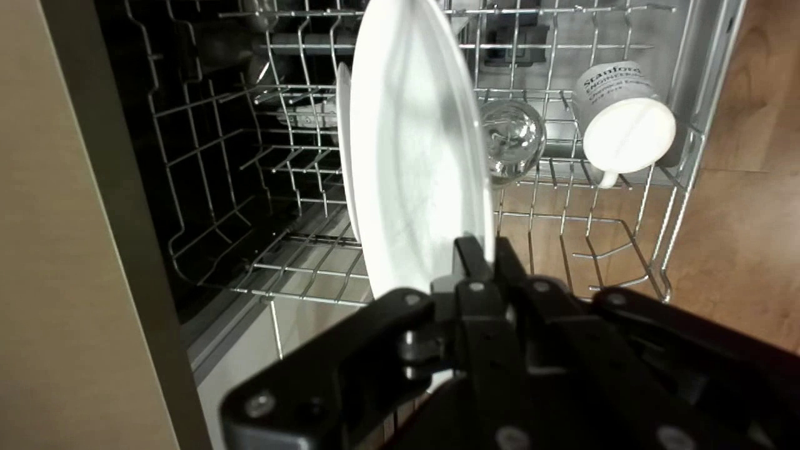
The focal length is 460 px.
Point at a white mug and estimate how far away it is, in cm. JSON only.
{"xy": [626, 120], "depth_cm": 42.7}
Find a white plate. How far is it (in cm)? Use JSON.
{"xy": [420, 175], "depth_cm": 18.9}
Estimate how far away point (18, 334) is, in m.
0.43
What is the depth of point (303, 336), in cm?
71.9
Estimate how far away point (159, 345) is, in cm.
40.1
